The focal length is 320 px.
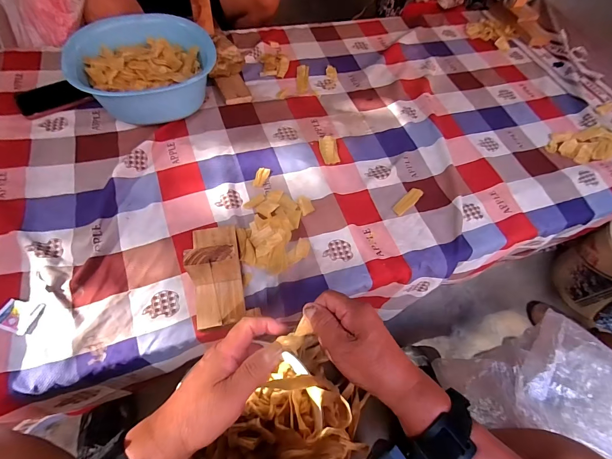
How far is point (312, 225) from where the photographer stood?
22.18 inches

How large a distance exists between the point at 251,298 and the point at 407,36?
841 mm

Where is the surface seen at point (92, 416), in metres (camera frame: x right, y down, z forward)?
(-0.439, 0.383, 0.657)

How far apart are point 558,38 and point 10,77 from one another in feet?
4.47

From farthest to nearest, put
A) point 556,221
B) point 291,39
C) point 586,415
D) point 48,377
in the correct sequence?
point 291,39 > point 556,221 > point 586,415 > point 48,377

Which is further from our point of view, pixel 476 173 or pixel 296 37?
pixel 296 37

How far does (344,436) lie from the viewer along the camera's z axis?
67.1cm

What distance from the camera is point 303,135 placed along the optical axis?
676 millimetres

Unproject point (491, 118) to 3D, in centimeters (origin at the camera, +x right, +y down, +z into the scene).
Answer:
(43.6, -26.0, 75.2)

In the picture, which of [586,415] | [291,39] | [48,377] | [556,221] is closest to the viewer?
[48,377]

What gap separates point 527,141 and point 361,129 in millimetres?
375

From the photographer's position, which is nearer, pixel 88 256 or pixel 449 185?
pixel 88 256

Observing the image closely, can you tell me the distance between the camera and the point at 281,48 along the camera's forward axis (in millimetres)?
811

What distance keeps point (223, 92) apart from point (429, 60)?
0.56m

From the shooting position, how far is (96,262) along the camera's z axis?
49.7 centimetres

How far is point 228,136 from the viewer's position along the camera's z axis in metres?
0.66

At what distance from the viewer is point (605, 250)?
78.6 cm

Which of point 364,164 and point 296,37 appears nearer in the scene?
point 364,164

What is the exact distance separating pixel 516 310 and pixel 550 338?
386 millimetres

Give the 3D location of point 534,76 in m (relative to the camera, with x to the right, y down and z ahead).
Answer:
(0.598, -0.401, 0.837)

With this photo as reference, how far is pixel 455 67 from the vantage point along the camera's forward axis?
33.13 inches

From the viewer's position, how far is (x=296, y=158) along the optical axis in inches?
25.37

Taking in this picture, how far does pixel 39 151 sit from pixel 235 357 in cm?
58.7
